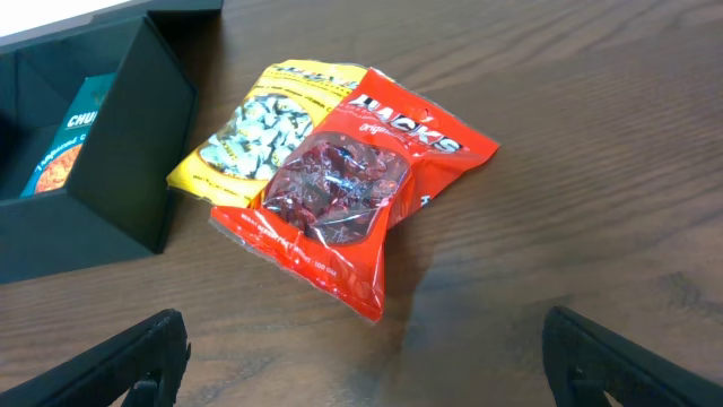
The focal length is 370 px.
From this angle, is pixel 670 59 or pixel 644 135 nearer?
pixel 644 135

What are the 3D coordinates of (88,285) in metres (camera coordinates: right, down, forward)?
(-0.185, 0.057, 0.249)

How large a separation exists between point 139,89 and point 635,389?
312 millimetres

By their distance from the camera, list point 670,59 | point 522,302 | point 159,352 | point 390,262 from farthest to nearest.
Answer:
point 670,59, point 390,262, point 522,302, point 159,352

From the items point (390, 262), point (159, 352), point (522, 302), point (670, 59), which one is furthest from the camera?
point (670, 59)

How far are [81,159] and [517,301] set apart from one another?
25.0cm

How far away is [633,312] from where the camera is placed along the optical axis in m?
0.175

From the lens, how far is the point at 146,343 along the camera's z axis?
3.18 inches

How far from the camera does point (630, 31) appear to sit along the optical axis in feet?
0.925

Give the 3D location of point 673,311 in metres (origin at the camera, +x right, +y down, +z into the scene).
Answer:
(0.149, 0.052, 0.171)

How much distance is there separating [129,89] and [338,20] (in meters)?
0.214

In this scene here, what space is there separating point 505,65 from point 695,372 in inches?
8.90

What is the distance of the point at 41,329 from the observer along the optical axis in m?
0.237

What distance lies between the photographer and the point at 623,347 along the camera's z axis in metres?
0.070

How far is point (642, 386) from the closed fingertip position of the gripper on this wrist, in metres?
0.059

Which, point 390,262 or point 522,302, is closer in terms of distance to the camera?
point 522,302

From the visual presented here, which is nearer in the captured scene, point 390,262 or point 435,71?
point 390,262

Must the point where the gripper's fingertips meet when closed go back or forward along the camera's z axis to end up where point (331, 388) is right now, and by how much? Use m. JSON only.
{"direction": "forward", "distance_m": 0.088}

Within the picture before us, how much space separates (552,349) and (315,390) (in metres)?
0.132

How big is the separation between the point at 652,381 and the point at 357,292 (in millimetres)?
131

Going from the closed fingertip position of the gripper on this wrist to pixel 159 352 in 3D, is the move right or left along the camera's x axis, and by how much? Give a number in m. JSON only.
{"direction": "left", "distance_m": 0.047}

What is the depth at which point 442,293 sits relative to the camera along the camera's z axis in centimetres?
19.8

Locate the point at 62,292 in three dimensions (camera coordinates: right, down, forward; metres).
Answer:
(-0.204, 0.062, 0.250)

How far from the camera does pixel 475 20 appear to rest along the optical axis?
1.078ft

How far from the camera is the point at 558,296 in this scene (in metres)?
0.186

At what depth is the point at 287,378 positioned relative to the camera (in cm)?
19.0

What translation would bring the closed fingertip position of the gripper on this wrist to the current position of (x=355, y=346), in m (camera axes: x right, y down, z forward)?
(-0.001, 0.041, 0.097)
